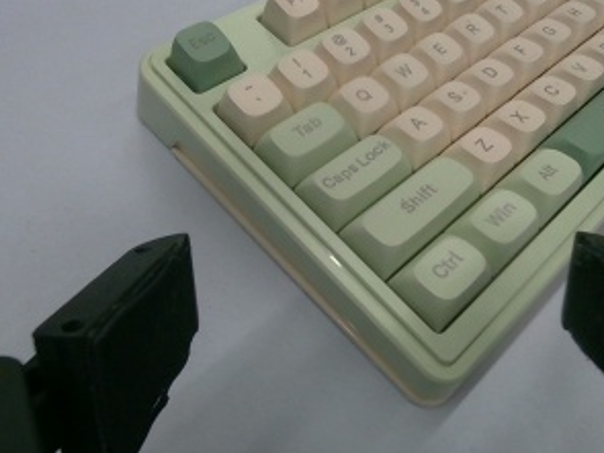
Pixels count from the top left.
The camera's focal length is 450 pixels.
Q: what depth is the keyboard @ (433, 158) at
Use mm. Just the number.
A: 134
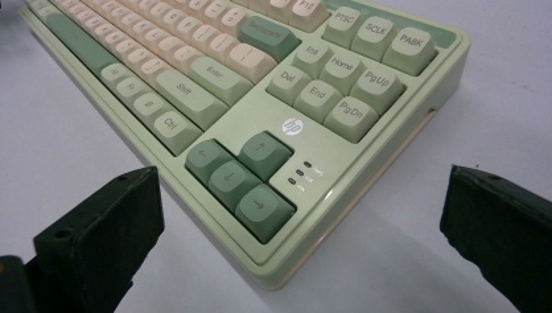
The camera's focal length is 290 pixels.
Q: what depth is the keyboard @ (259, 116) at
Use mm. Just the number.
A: 143
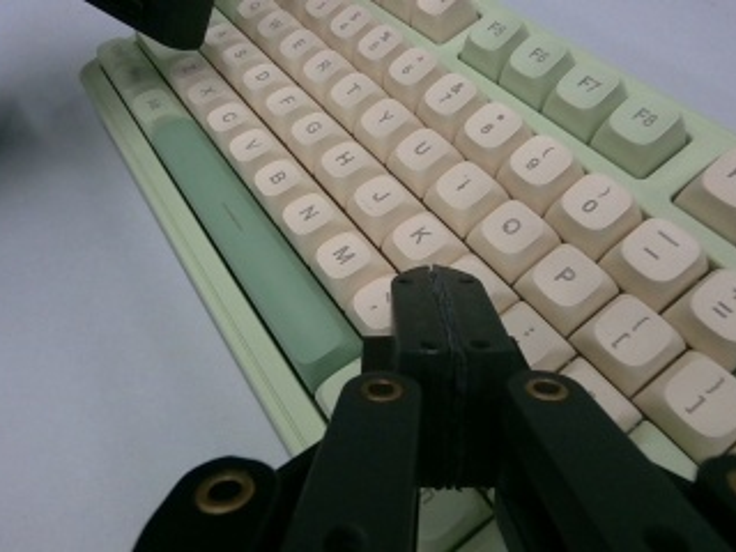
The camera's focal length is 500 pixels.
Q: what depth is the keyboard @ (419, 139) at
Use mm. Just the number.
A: 149
